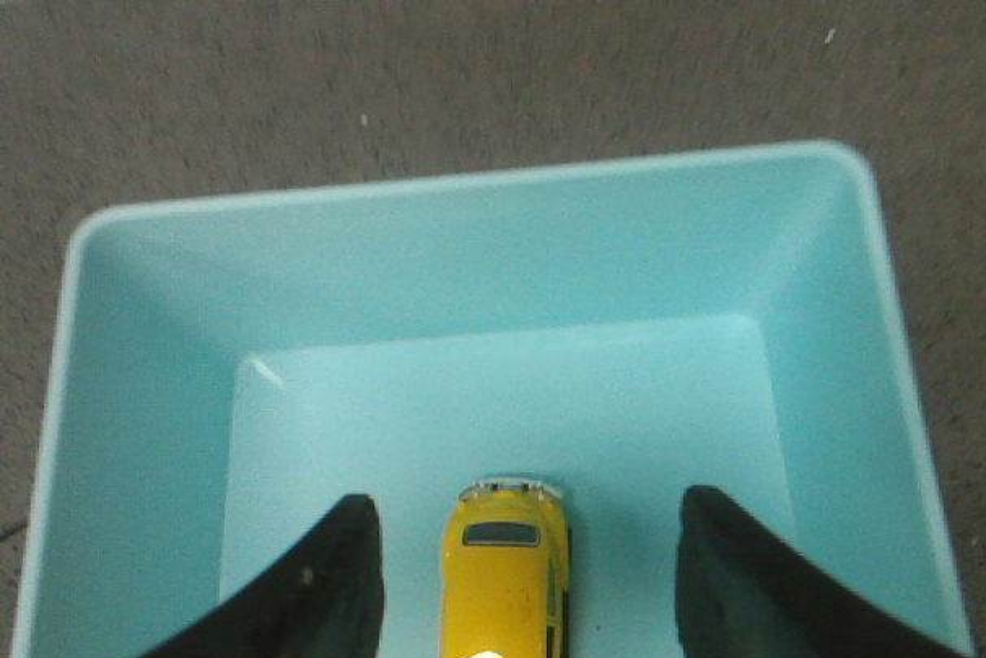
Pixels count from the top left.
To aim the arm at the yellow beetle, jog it 0 cm to the left and 10 cm down.
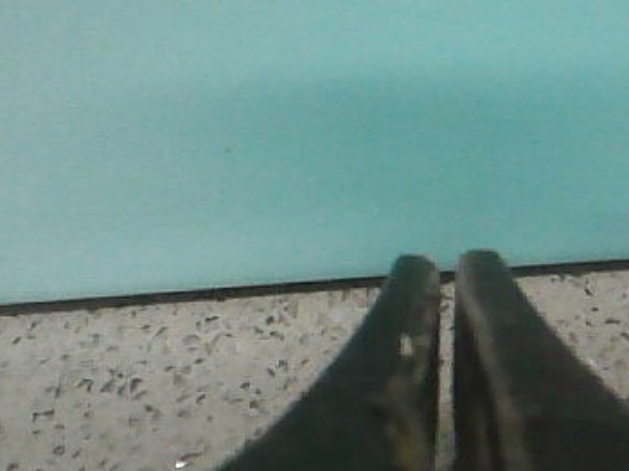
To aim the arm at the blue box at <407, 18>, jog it 0 cm to the left and 4 cm up.
